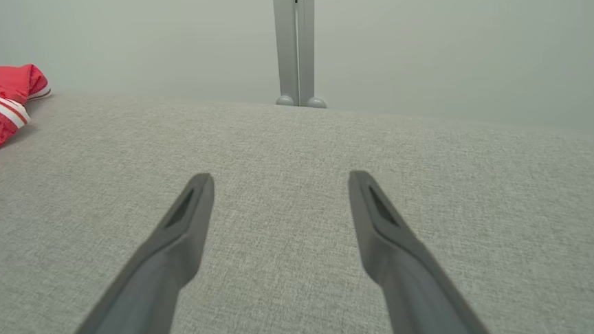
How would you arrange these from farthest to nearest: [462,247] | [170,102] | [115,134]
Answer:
[170,102]
[115,134]
[462,247]

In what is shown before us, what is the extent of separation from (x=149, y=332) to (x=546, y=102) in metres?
0.700

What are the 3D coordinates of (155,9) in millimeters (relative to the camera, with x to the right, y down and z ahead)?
(-295, -330, 671)

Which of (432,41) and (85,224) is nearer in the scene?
(85,224)

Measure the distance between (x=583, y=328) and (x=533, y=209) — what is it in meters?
0.082

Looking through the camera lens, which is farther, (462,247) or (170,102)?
(170,102)

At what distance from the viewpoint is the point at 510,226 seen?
8.59 inches

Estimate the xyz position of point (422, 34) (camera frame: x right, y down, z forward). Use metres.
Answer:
(0.208, -0.222, 0.574)

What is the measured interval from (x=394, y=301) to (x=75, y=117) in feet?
1.365

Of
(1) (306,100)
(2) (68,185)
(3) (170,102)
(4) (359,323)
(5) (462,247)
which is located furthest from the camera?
(1) (306,100)

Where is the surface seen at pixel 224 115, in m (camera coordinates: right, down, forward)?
(-0.080, -0.056, 0.364)

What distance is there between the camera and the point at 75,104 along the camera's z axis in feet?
1.367

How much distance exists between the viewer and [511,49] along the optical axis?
1.816 feet

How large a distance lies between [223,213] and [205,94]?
1.952ft

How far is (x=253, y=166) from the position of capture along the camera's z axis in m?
0.273

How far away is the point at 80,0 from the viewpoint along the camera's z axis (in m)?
0.705

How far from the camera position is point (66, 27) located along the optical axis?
0.759 m

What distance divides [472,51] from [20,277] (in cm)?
64.5

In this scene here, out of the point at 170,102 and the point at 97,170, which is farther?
the point at 170,102

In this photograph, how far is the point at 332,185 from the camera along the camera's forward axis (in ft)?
0.822

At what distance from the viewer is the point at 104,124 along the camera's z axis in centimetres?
35.0

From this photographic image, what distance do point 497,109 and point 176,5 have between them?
0.637 metres

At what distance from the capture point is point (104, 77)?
817 mm
